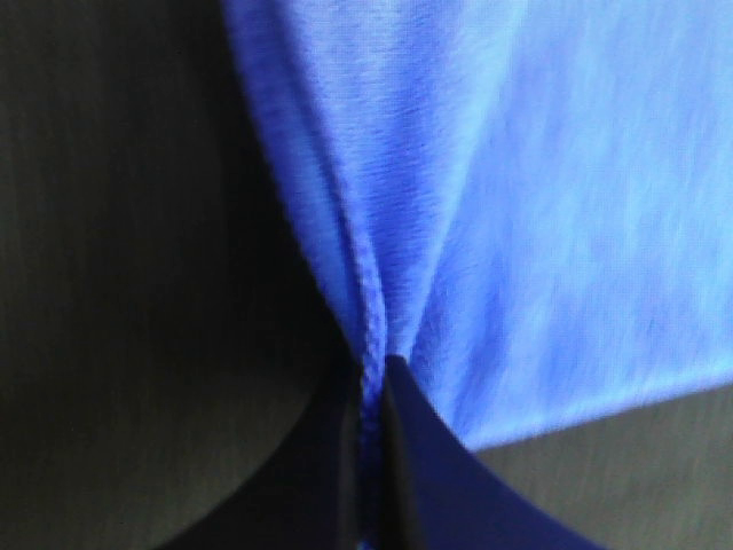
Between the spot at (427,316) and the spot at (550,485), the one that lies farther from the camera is the spot at (550,485).
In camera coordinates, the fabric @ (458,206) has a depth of 5.2 inches.
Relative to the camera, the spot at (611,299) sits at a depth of 6.0 inches.
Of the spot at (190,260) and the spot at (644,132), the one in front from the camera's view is the spot at (190,260).
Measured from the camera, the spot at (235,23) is 4.3 inches away.
